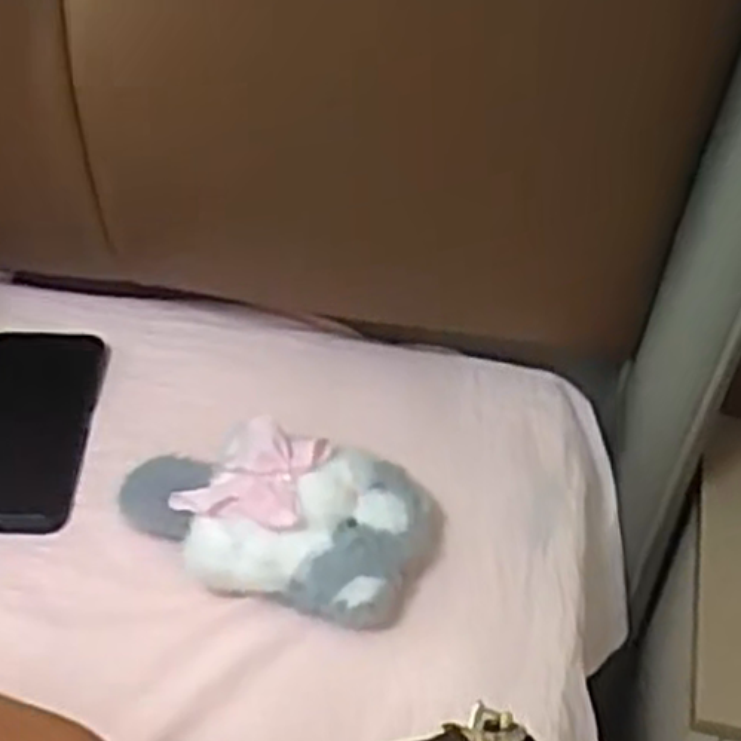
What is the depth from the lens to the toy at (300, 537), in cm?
62.5
